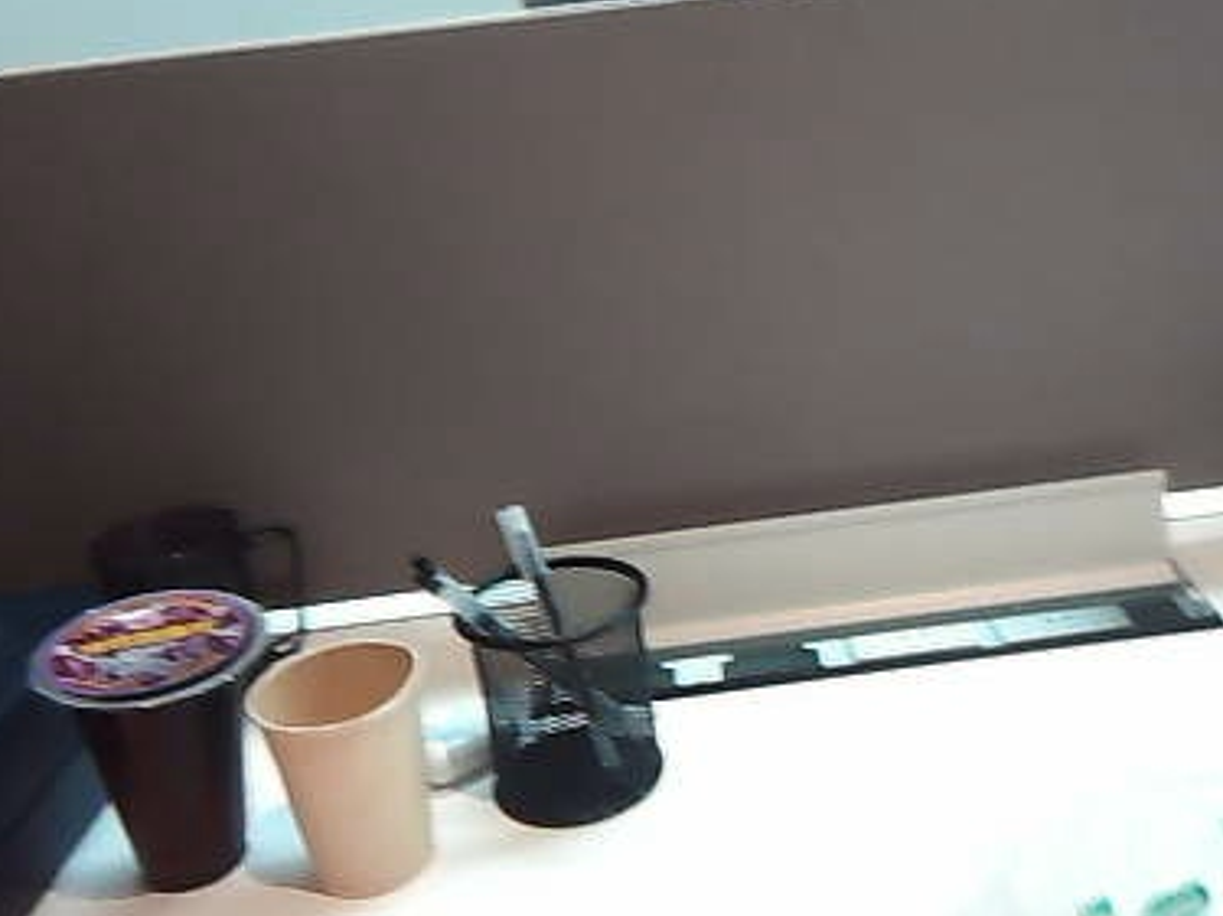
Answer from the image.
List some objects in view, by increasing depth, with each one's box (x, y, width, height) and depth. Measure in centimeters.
1. dark cup with purple lid: [29, 590, 238, 300]; 61.4 cm
2. beige paper cup: [245, 642, 189, 254]; 66.2 cm
3. black mesh pen holder: [457, 557, 205, 271]; 66.2 cm
4. pen: [411, 554, 108, 88]; 66.9 cm
5. pen: [496, 505, 127, 268]; 71.4 cm
6. black mug: [88, 505, 215, 105]; 81.8 cm

